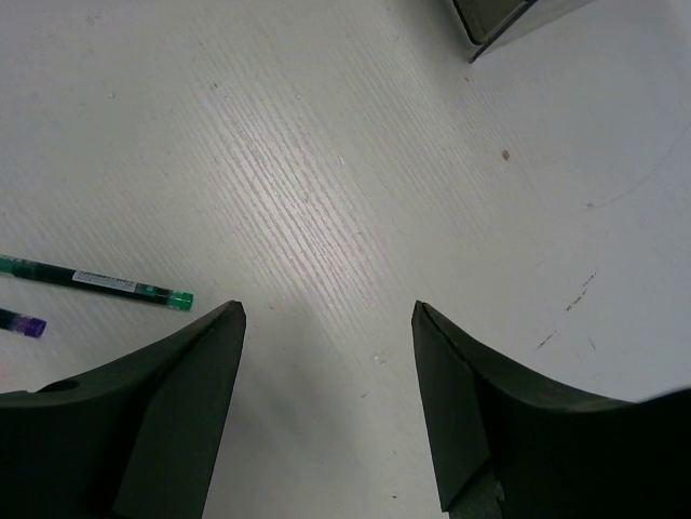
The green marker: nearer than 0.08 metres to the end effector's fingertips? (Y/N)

N

